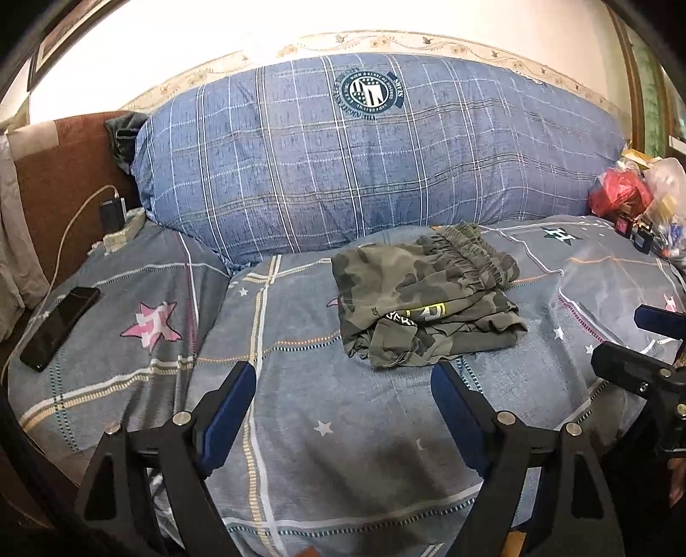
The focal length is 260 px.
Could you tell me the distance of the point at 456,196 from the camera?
1.727 feet

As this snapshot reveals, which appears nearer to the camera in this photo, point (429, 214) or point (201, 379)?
point (201, 379)

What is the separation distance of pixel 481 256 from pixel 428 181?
31.6 centimetres

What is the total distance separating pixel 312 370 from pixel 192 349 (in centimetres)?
17.3

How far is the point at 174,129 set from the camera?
420 mm

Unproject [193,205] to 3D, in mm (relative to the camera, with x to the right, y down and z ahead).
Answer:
(-318, -189, 480)

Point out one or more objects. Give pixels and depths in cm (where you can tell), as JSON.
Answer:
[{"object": "black phone", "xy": [60, 328]}, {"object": "grey-blue plaid bedspread", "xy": [326, 411], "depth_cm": 22.8}, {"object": "white cable", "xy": [61, 244]}, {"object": "power strip", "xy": [124, 229], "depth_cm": 38.8}, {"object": "elastic waistband", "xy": [476, 250], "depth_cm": 27.4}, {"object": "large pink star", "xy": [152, 325], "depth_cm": 28.2}]

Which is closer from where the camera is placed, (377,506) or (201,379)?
(377,506)

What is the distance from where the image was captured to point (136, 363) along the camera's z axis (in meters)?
0.227

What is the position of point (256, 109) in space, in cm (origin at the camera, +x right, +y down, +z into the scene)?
(-18.0, -38.9, 43.7)

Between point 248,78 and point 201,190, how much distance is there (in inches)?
11.09

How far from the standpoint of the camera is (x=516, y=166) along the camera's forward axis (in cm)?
50.3

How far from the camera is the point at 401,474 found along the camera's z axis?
172 millimetres

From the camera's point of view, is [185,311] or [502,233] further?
[502,233]

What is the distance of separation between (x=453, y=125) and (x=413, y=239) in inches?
12.01

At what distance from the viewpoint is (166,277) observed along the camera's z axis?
368mm

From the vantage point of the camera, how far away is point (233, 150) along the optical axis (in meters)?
0.459

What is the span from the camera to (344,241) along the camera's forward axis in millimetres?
549
